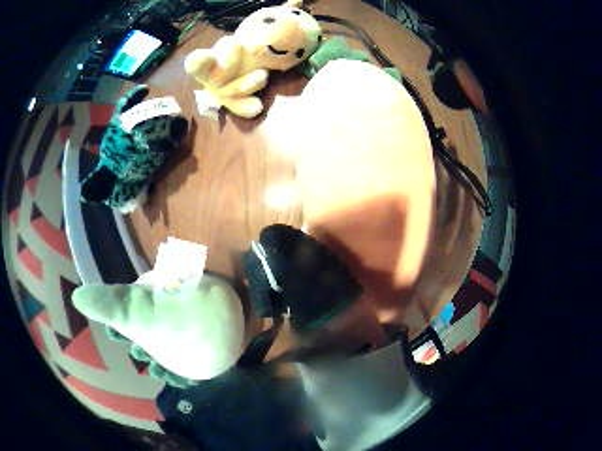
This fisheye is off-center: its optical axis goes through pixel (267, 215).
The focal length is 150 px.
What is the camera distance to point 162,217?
0.170m

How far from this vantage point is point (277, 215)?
0.118 m

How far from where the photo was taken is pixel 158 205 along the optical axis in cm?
17.0

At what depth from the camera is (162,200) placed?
16.6 cm
